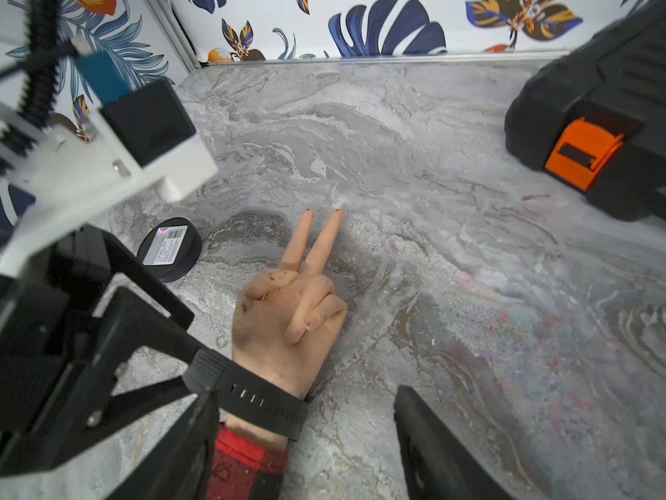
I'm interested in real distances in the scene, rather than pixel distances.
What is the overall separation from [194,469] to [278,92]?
1.755ft

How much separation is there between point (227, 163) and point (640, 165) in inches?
17.46

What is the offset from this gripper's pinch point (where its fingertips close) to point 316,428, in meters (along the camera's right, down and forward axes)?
(-0.006, 0.084, 0.130)

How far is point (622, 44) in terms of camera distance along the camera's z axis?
26.1 cm

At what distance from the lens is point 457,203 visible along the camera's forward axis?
0.307m

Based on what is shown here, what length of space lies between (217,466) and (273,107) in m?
0.471

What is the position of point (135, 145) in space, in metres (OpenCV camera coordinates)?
(-0.086, -0.043, 0.114)

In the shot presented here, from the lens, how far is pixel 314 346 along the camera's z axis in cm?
22.0

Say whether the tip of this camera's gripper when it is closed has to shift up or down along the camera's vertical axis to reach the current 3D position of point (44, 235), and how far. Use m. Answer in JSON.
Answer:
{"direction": "up", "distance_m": 0.054}

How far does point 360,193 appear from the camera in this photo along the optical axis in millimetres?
340

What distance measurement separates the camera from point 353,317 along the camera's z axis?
26.6cm

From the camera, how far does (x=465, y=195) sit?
310 mm

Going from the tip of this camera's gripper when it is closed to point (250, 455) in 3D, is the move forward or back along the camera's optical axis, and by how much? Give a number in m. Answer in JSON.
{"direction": "forward", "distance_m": 0.073}

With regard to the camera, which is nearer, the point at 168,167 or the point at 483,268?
the point at 168,167

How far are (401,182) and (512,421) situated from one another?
229 millimetres

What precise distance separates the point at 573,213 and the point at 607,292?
0.239ft

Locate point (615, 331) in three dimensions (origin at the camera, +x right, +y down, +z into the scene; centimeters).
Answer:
(20.7, 5.5, 22.7)

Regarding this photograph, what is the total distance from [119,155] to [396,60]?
1.559ft

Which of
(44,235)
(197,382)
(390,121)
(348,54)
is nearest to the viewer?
(44,235)

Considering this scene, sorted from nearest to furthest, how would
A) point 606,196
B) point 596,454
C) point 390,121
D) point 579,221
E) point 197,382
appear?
point 197,382 → point 596,454 → point 606,196 → point 579,221 → point 390,121

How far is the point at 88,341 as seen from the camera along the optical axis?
4.55 inches

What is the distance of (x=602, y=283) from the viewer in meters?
0.244

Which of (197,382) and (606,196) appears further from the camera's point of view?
(606,196)

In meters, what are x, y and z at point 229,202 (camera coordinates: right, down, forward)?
(-0.147, -0.063, 0.379)

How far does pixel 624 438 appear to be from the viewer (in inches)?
7.74

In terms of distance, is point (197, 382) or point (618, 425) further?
point (618, 425)

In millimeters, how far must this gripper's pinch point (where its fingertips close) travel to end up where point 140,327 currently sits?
86
